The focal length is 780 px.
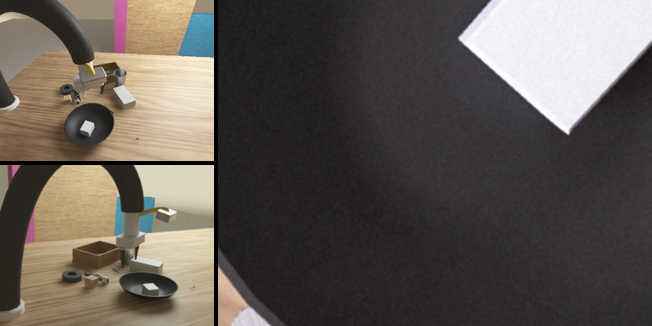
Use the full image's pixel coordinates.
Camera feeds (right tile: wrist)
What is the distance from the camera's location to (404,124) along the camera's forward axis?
0.730ft

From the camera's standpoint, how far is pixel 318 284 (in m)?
0.21

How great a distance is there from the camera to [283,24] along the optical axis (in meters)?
0.21

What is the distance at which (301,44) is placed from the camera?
21.3cm
